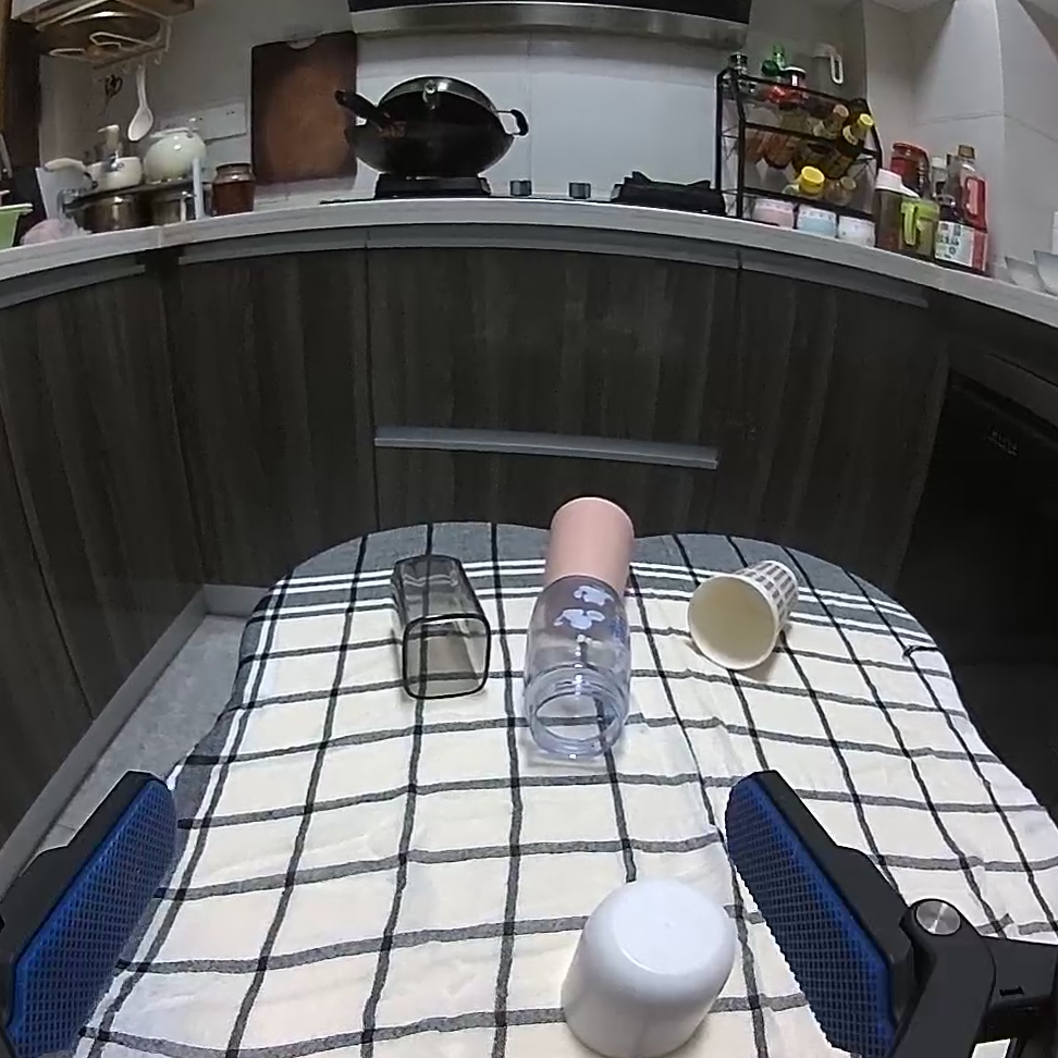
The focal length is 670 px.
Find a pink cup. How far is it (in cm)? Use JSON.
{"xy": [588, 533], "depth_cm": 51.3}
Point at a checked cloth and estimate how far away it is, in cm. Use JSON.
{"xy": [334, 1000], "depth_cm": 25.3}
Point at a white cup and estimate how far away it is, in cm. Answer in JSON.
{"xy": [739, 612], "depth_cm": 45.2}
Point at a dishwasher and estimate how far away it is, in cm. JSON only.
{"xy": [1017, 573], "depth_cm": 67.9}
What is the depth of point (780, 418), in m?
0.98
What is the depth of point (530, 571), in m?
0.59
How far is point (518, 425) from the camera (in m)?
1.06
